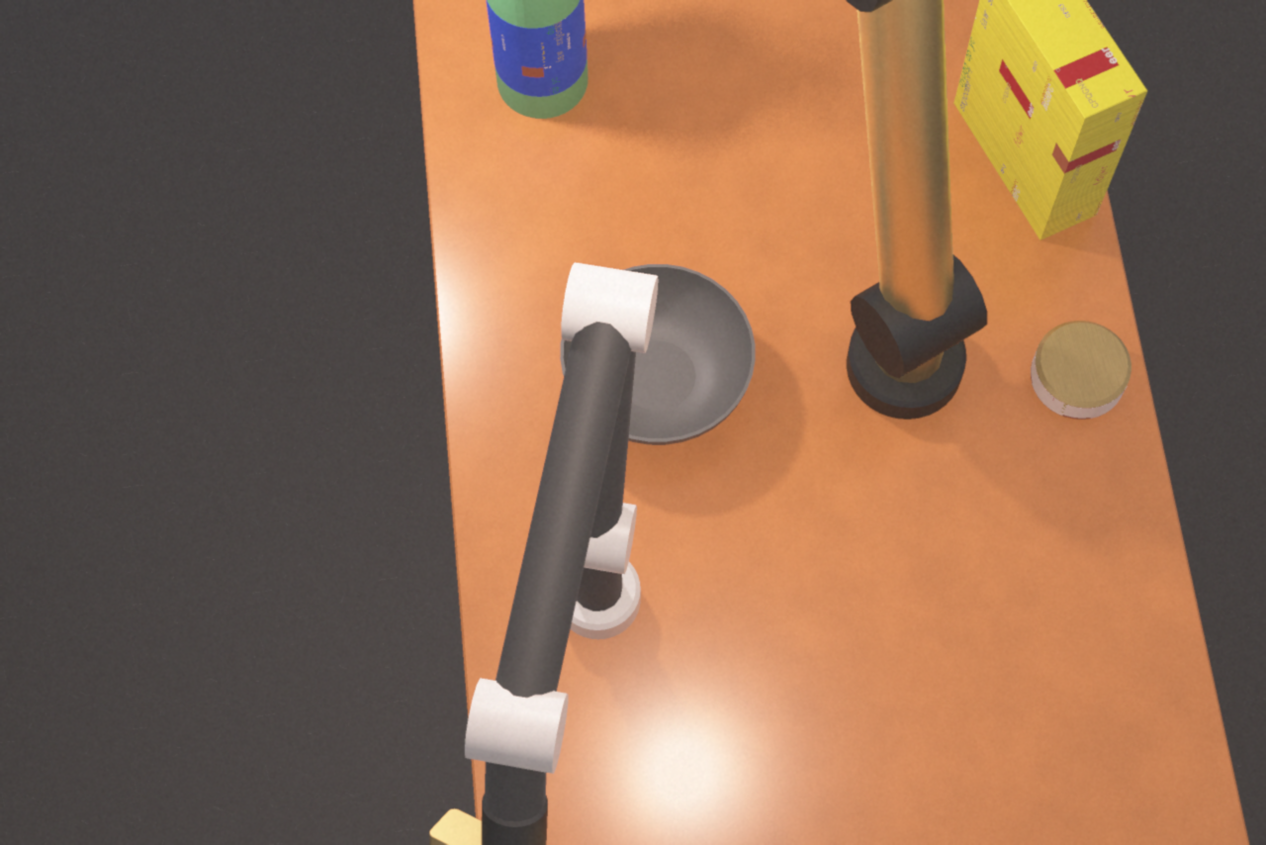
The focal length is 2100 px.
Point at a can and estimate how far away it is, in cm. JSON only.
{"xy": [1080, 369], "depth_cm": 185.9}
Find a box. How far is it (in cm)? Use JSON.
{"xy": [1048, 105], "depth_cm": 180.1}
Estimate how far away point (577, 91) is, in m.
1.988
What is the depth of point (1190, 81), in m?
3.100
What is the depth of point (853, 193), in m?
1.968
